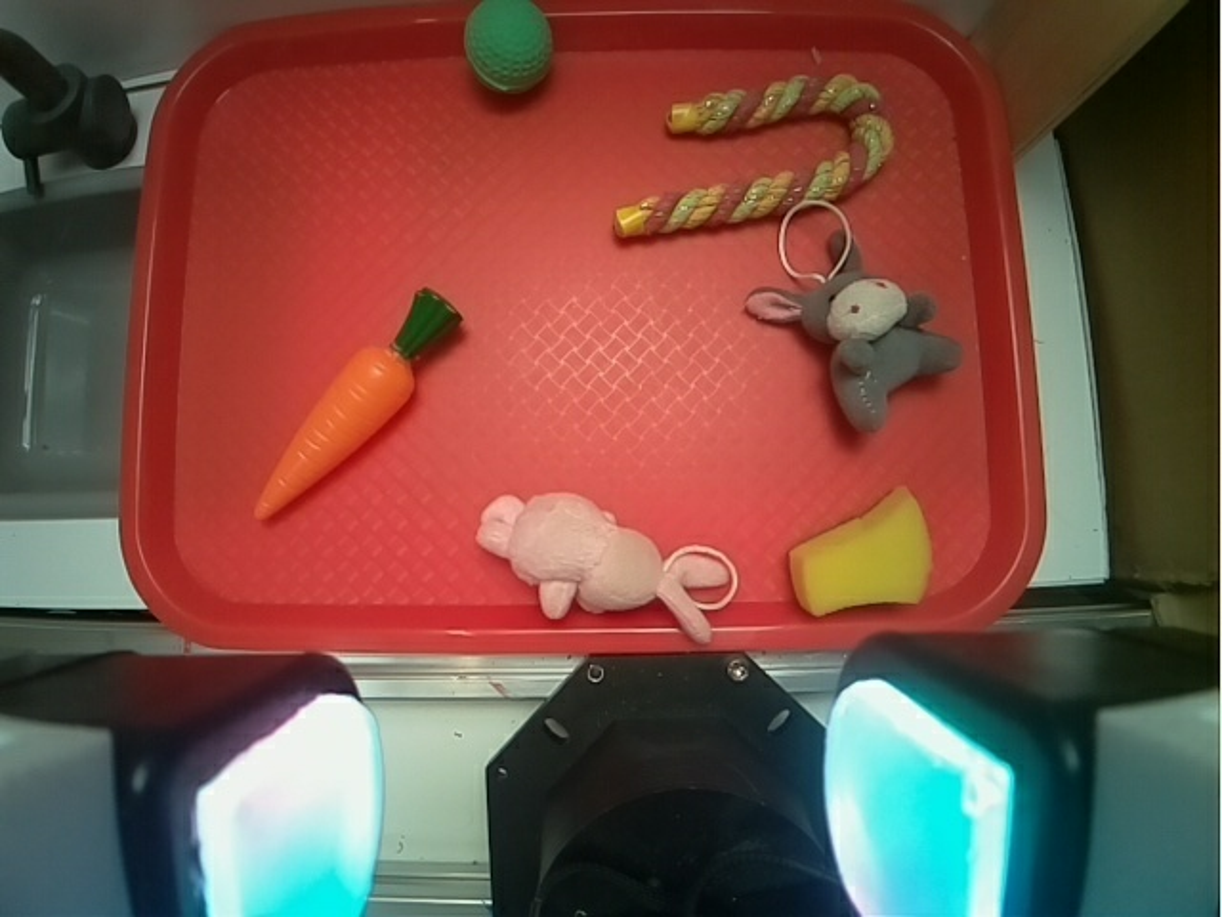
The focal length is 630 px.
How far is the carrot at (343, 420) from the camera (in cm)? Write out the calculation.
True size ≈ 14.0 cm
Opposite edges: (258, 518), (448, 301)
Size in pixels = sqrt((448 - 258)^2 + (518 - 301)^2) = 288 px
Distance from the camera = focal length * true size / size in pixels = 630 * 14.0 / 288 = 30.6 cm
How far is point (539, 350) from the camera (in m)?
0.313
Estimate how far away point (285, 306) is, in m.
0.319
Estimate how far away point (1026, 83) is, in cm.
28.3
